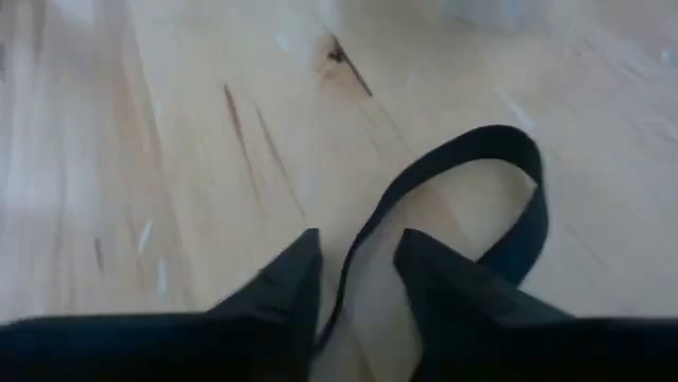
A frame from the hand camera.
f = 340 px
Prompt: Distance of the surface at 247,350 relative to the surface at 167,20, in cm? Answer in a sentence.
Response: The distance is about 15.2 cm.

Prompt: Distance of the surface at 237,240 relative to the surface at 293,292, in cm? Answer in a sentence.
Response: The distance is about 4.3 cm.

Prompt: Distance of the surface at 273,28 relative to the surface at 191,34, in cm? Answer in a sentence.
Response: The distance is about 3.5 cm.

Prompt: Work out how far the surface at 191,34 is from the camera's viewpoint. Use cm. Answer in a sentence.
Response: Its depth is about 13.9 cm.

